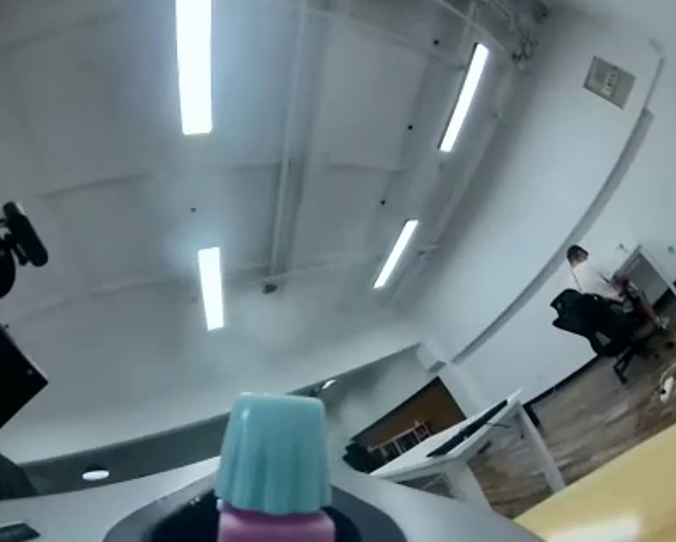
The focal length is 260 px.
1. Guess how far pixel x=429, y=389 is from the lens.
6119 mm
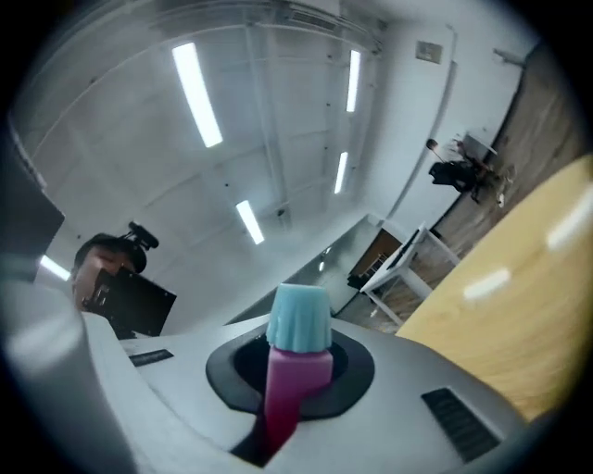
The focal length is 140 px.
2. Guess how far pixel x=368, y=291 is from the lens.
1485 mm
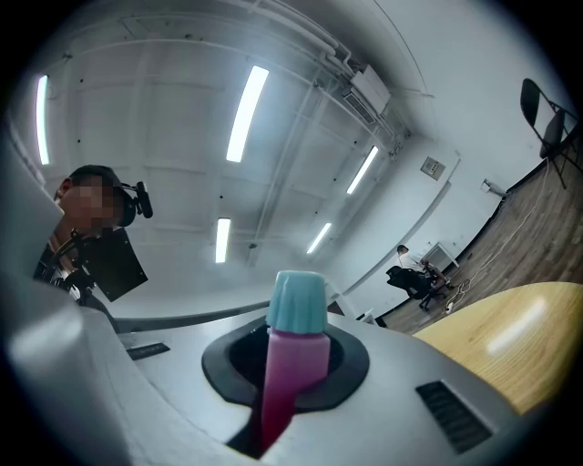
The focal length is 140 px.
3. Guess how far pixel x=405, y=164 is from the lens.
3595 mm
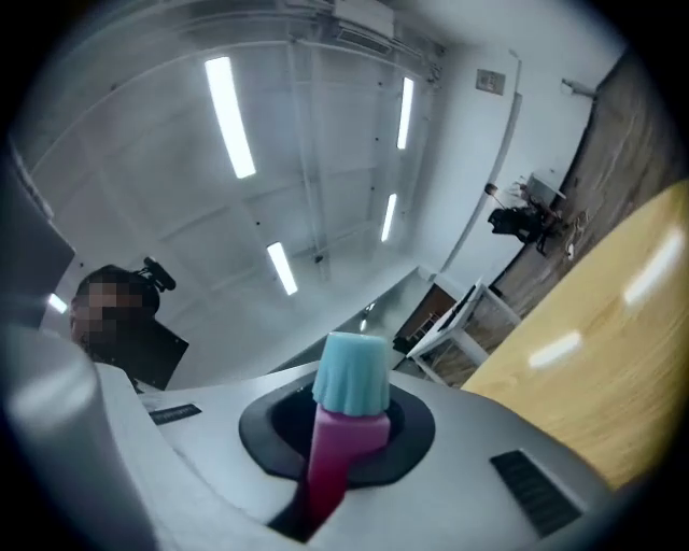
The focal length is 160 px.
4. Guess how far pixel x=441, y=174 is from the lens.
3866 mm
